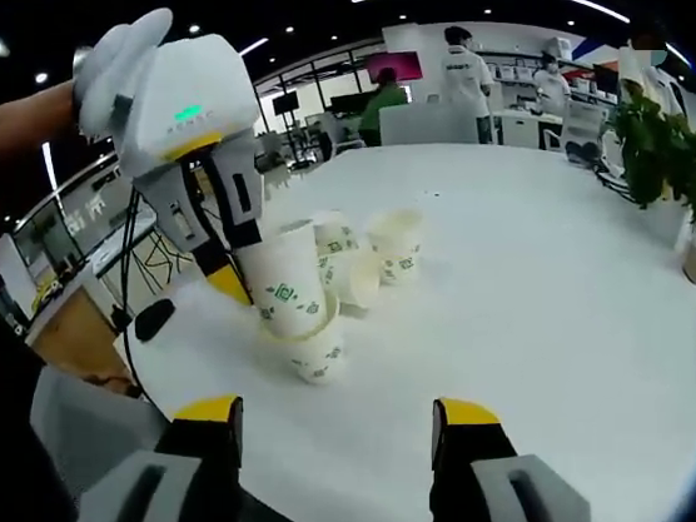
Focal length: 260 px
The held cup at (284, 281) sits 18.1 centimetres from the camera.
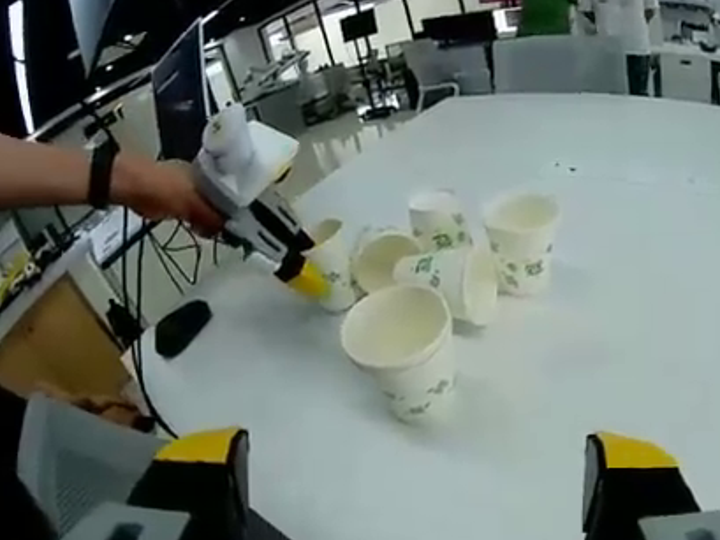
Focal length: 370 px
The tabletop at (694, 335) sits 22.1 centimetres from the camera.
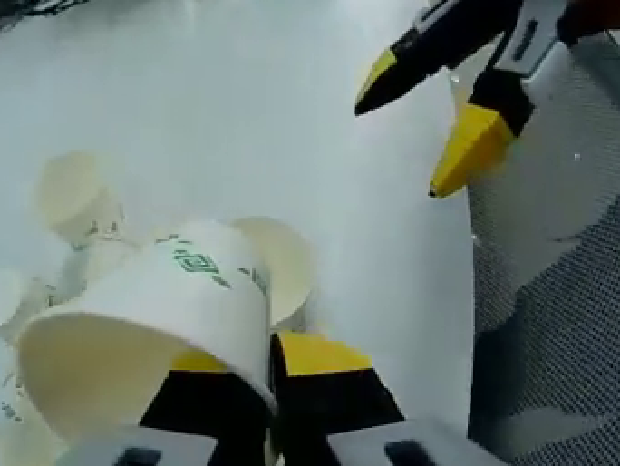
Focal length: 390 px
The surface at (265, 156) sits 37.1 centimetres from the camera.
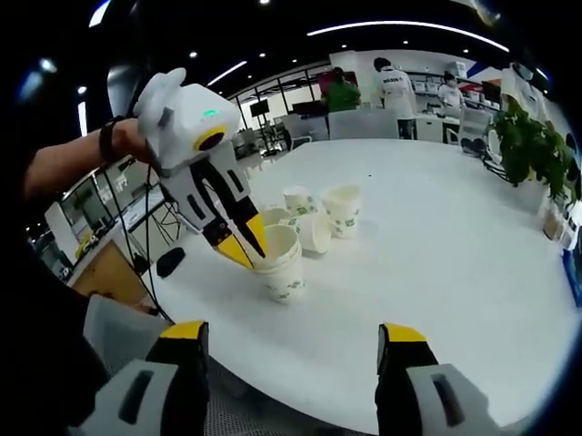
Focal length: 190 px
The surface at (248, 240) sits 20.9 centimetres from the camera.
